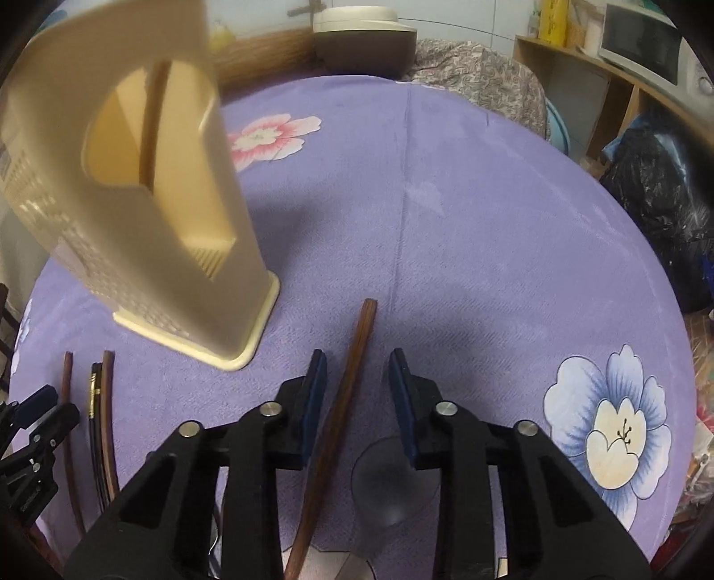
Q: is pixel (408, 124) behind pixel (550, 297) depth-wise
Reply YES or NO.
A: YES
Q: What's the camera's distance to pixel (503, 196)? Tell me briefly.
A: Maybe 19.8 centimeters.
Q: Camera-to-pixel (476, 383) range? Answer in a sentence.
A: It's 12.0 centimeters away.
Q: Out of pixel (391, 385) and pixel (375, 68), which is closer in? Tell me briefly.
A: Should be pixel (391, 385).
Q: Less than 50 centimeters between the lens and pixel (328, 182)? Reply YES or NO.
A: YES
